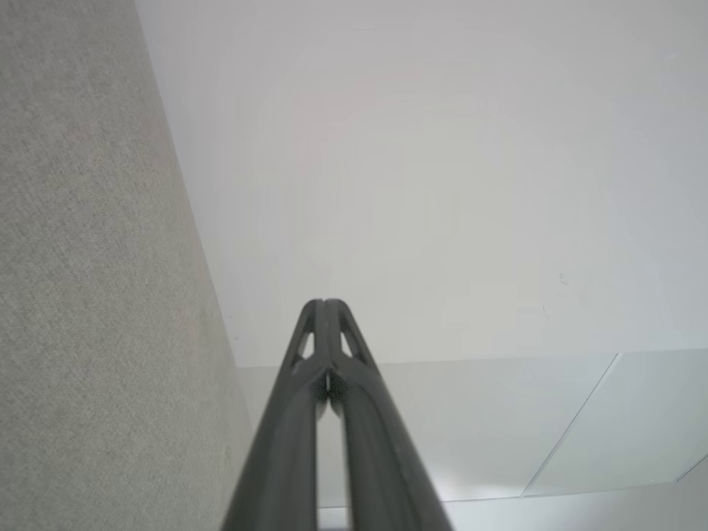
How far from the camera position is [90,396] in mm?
202

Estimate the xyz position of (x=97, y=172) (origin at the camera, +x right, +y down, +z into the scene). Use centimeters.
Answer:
(-16.3, -5.9, 21.4)

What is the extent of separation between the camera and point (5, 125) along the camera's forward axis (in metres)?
0.146

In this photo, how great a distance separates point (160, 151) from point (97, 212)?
12.5cm

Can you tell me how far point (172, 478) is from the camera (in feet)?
1.014

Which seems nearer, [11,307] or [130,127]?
[11,307]

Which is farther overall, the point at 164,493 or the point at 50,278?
the point at 164,493

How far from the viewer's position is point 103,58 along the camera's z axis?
229 millimetres

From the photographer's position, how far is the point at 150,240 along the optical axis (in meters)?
0.283

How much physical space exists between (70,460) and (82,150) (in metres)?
0.177

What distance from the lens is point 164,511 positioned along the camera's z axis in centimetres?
29.4

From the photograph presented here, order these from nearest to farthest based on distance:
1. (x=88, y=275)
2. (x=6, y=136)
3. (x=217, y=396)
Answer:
(x=6, y=136) < (x=88, y=275) < (x=217, y=396)

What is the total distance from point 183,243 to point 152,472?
0.205 m

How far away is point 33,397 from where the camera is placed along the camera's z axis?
0.530ft

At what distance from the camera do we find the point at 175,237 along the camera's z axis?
13.26 inches

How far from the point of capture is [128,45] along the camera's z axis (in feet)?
0.875

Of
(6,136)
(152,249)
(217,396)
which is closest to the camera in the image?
(6,136)

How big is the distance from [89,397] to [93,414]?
0.011 m

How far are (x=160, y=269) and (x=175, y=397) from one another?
0.389 feet

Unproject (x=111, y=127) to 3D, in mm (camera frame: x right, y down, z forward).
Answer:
(-169, -96, 233)

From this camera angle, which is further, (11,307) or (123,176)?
(123,176)

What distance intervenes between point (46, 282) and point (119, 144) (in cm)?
12.3

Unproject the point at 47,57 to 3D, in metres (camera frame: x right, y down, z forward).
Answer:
(-0.165, -0.113, 0.173)
